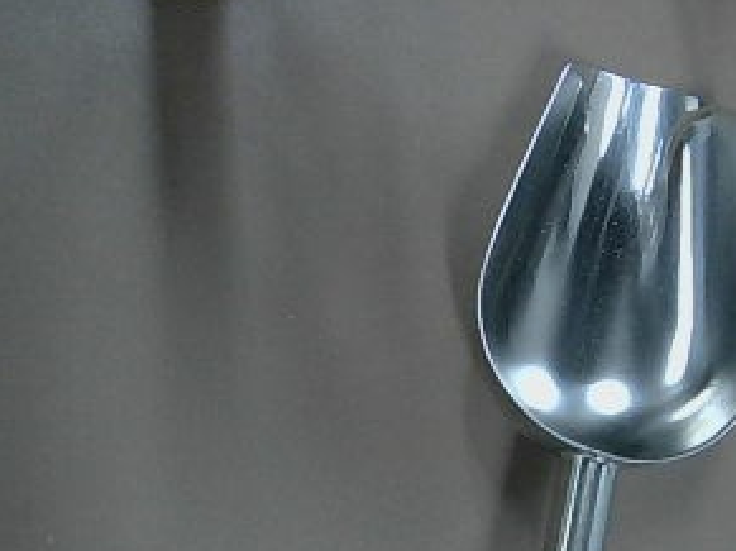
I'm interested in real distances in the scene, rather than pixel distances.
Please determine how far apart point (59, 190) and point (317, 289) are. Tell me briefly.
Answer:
~9.5 cm
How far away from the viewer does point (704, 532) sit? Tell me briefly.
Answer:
Maybe 41.2 cm.
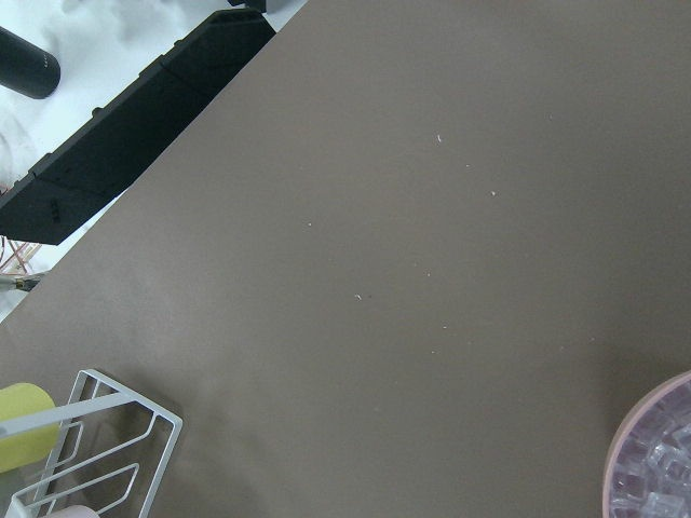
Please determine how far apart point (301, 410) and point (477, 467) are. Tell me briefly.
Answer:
~16.7 cm
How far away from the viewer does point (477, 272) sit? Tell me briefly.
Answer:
Maybe 44.4 cm.
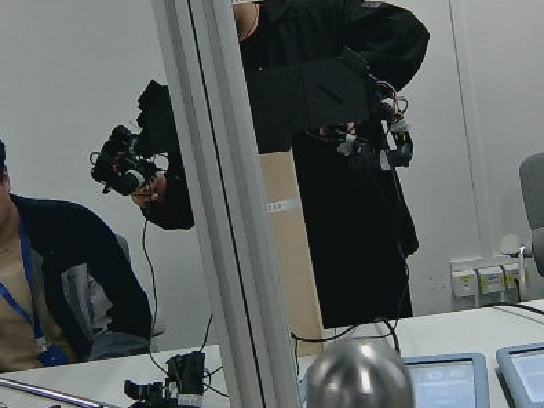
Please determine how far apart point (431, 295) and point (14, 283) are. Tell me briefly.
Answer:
~169.2 cm
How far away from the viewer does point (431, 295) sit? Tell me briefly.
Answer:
Maybe 259.1 cm.
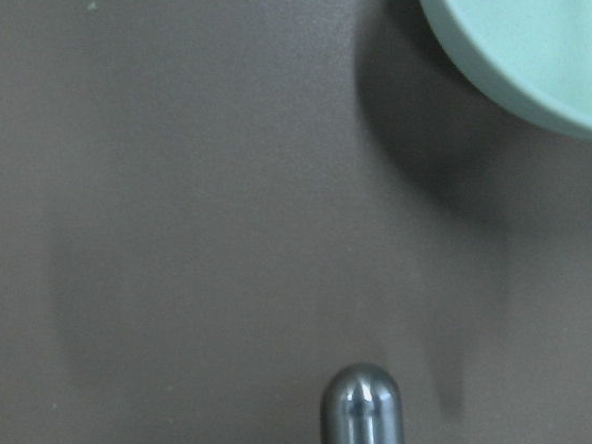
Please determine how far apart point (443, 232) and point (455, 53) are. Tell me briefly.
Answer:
~6.4 cm
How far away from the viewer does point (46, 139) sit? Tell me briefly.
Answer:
Maybe 17.5 cm.
